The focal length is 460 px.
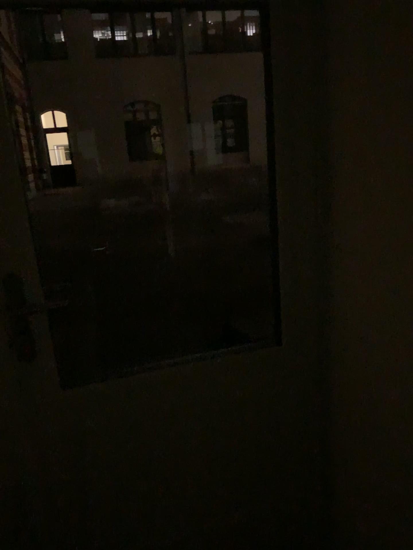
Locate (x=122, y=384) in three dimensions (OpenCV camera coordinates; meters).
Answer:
(-0.22, 0.31, 1.22)

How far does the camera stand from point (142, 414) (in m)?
1.27

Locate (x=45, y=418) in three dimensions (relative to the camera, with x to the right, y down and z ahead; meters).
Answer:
(-0.42, 0.39, 1.18)

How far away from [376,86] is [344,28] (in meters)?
0.20

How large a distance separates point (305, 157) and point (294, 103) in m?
0.14

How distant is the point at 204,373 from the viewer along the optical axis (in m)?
1.28

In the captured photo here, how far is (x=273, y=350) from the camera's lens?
4.34 feet

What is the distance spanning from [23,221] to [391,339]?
898 mm

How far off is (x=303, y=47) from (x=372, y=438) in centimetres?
103

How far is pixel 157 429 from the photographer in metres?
1.29

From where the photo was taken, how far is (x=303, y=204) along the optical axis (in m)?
1.19

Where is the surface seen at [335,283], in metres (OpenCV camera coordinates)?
(0.37, 0.04, 1.31)

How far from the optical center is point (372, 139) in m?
1.04

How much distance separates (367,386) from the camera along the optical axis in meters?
1.22

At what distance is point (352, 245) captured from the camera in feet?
3.87

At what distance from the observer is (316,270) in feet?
4.27
